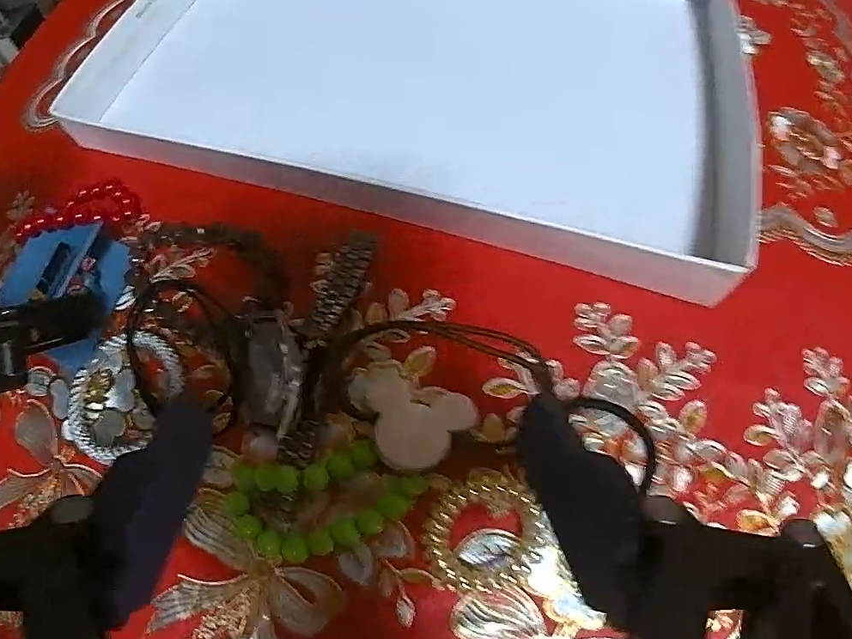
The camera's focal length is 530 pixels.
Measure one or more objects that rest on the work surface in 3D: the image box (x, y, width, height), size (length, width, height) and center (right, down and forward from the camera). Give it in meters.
white mickey-shaped pendant: [350, 363, 128, 108], [0.043, 0.032, 0.018], [-0.008, 0.031, 0.175] m

